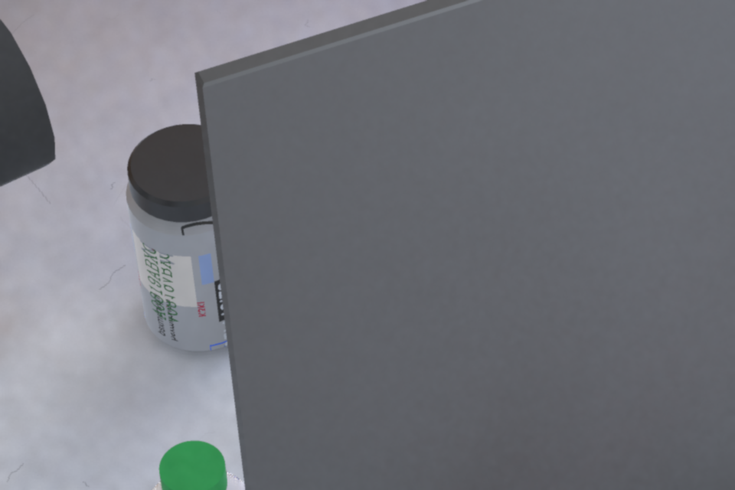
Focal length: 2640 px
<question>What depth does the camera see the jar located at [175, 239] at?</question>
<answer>1.31 metres.</answer>
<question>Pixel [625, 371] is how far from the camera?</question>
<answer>1.10 metres.</answer>
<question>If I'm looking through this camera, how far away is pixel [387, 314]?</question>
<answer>1.01 metres.</answer>
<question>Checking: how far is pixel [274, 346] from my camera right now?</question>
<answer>1.00 metres.</answer>
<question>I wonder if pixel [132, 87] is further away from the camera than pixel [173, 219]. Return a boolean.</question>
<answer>True</answer>
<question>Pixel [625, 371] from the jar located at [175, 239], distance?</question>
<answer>0.29 metres.</answer>
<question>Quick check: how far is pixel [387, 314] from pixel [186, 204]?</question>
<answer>0.30 metres.</answer>
